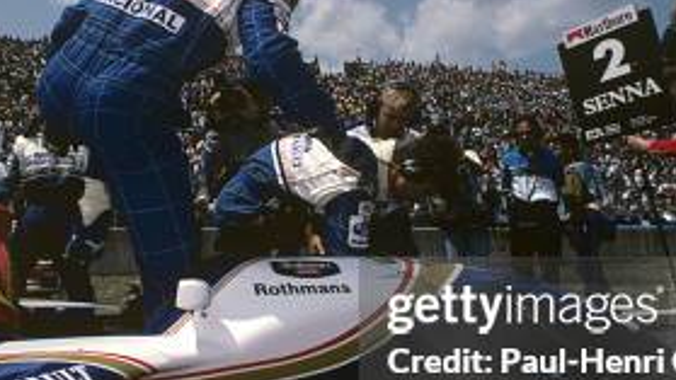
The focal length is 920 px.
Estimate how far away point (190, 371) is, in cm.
178.9
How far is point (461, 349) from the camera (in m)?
2.129
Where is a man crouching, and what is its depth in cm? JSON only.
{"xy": [325, 194], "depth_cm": 285.9}
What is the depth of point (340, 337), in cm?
199.7
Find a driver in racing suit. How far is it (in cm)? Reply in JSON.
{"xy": [153, 66], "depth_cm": 246.8}
